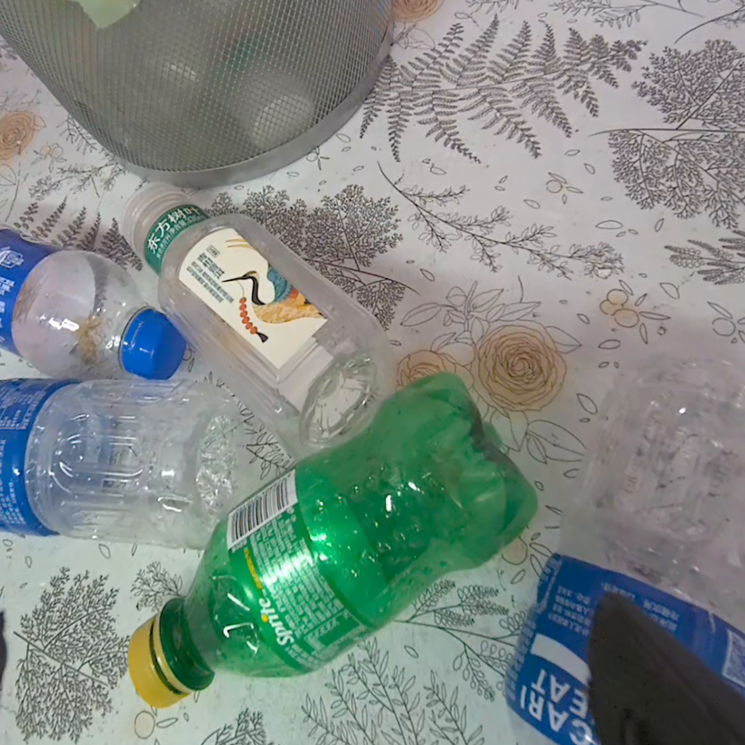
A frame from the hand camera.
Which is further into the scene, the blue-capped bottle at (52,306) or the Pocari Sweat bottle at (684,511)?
the blue-capped bottle
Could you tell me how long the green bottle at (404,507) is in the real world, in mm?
roughly 158 mm
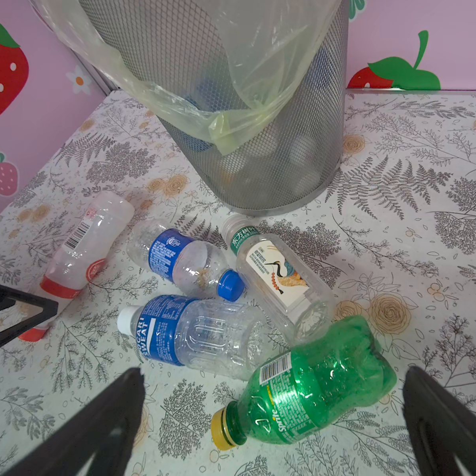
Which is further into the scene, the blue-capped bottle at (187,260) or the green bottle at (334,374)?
the blue-capped bottle
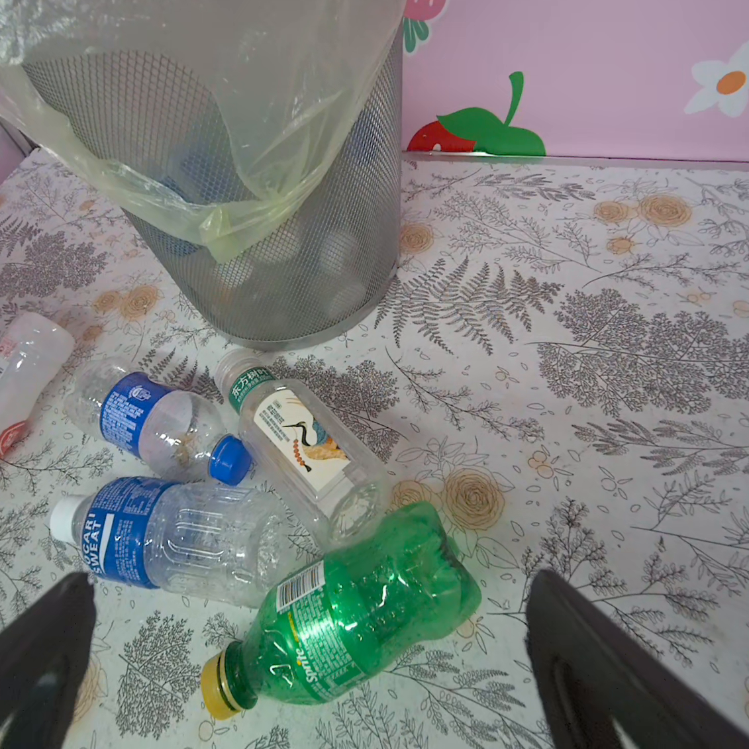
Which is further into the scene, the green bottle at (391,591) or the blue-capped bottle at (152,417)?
the blue-capped bottle
